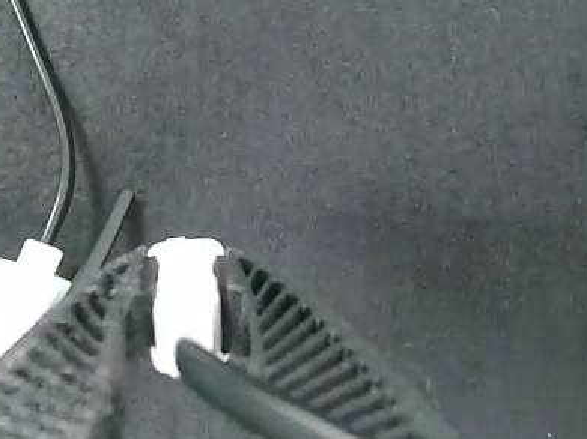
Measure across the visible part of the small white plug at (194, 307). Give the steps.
Physical size: about 1.2 cm
Endpoints: (154, 307), (222, 307)
Apparent size = 222 - 154 = 68 px
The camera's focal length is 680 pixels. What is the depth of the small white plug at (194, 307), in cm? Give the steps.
Distance from the camera = focal length * physical size / apparent size = 680 * 1.2 / 68 = 12.0 cm
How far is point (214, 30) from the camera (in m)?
0.216
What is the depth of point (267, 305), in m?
0.116
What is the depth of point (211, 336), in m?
0.119
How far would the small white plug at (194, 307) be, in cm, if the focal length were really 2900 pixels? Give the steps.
Distance from the camera = focal length * physical size / apparent size = 2900 * 1.2 / 68 = 51.2 cm
